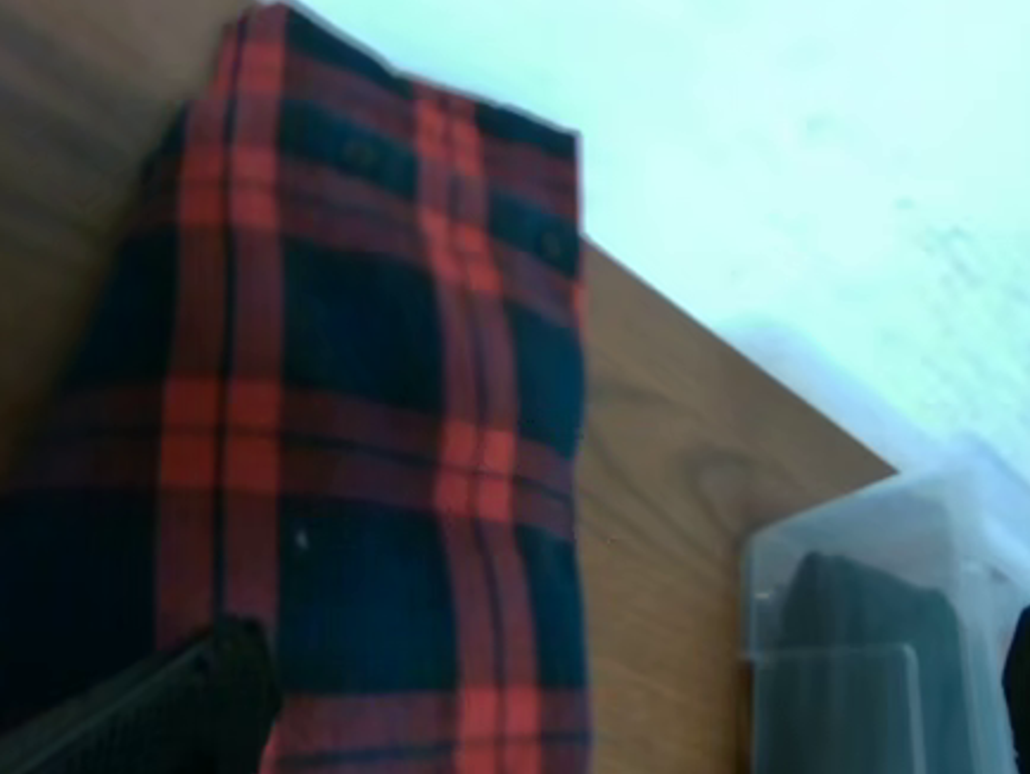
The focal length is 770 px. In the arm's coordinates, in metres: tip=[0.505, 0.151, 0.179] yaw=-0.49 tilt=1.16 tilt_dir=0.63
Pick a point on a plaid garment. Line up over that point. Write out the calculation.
Plaid garment: at (297, 468)
Where the gripper would land: (141, 733)
Error right in the picture ~ 0.003 m
Error up in the picture ~ 0.060 m
Picture right, in the arm's axes = (cos(yaw), sin(yaw)) = (cos(-0.49), sin(-0.49)) = (0.882, -0.471)
Picture up, in the arm's axes = (-sin(yaw), cos(yaw)) = (0.471, 0.882)
Move = error right * picture right + error up * picture up = 0.003 * (0.882, -0.471) + 0.060 * (0.471, 0.882) = (0.031, 0.052) m
Goal = tip + move = (0.505, 0.151) + (0.031, 0.052) = (0.536, 0.203) m
Length of the move = sqrt(0.031**2 + 0.052**2) = 0.061 m
Lined up already (within 0.02 m)? 0.061 >= 0.02, so no
